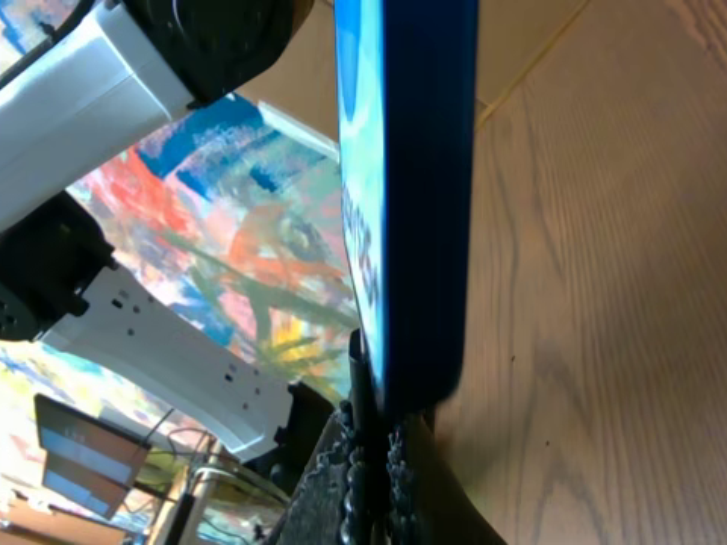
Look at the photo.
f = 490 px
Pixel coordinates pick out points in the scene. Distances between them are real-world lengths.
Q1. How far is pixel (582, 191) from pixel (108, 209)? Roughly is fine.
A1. They're about 977 mm apart.

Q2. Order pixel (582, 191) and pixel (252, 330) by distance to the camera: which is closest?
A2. Pixel (582, 191) is closer to the camera.

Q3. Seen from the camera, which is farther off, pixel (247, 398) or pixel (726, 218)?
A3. Pixel (247, 398) is further away.

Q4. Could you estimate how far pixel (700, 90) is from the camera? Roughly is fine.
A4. Close to 386 mm.

